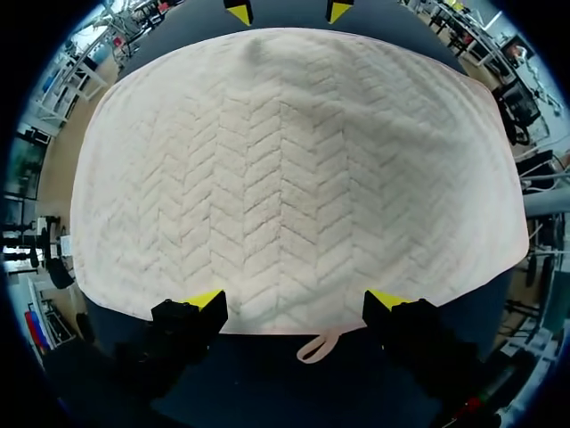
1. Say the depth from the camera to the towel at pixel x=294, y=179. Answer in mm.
131 millimetres or so.
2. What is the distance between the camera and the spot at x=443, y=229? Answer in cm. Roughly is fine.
That's 13 centimetres.
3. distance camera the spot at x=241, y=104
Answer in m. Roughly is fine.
Its depth is about 0.13 metres.
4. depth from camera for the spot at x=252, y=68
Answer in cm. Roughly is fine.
Estimated at 13 centimetres.
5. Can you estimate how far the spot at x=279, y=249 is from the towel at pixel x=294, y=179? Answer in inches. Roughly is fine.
About 2 inches apart.
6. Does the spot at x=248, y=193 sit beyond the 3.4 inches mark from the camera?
Yes.
